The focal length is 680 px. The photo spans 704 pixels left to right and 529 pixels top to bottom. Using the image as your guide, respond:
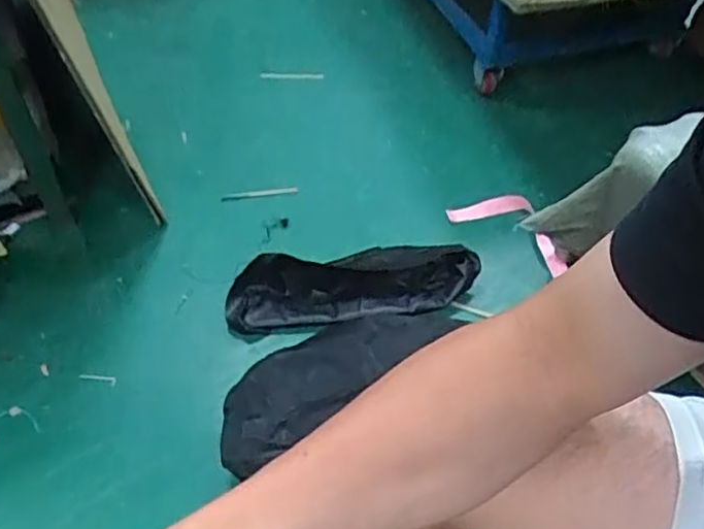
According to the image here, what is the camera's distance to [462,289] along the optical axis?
45.35 inches

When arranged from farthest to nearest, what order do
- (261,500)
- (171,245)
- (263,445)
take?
(171,245) → (263,445) → (261,500)

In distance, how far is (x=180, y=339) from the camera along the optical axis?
1.147m

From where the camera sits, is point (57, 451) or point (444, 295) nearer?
point (57, 451)

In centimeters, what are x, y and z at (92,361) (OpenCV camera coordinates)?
(-42.3, 15.8, 110.2)

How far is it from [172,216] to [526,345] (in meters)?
1.042

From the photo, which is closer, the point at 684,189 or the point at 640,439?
the point at 684,189

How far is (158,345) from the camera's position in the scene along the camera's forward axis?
3.714 ft

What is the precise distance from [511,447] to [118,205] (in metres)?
1.075

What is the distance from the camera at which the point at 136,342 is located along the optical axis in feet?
3.717

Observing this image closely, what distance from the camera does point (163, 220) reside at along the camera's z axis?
4.354 feet

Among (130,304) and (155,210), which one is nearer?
(130,304)

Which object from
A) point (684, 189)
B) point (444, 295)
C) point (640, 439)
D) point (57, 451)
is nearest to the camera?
point (684, 189)

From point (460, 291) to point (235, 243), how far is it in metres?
0.441

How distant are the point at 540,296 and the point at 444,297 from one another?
738 millimetres

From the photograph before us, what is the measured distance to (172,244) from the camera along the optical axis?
1.280 m

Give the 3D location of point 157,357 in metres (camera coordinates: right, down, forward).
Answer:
(-0.324, 0.155, 1.125)

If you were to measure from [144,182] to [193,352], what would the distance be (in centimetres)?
35.4

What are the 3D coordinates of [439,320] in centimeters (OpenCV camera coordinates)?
(14.6, 9.3, 113.0)

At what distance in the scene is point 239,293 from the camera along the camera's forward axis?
3.840 ft

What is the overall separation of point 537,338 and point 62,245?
1.166 metres

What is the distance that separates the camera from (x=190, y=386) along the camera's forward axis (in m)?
1.096

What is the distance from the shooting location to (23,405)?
1.052m
